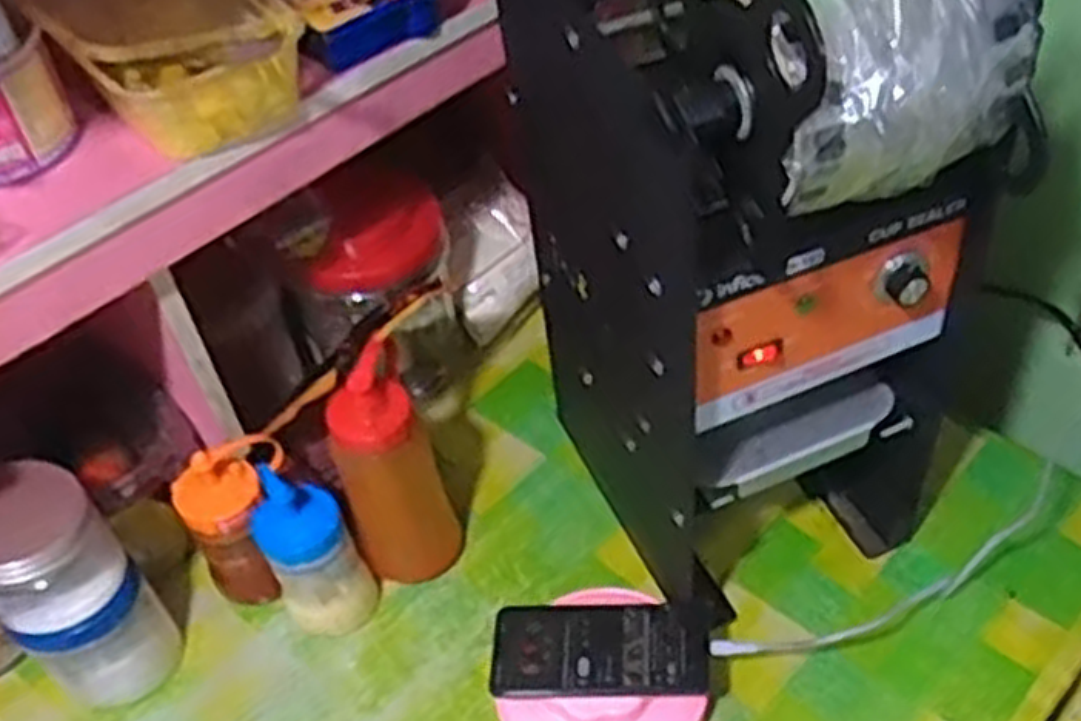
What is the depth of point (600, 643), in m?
0.76
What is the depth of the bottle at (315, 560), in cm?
81.6
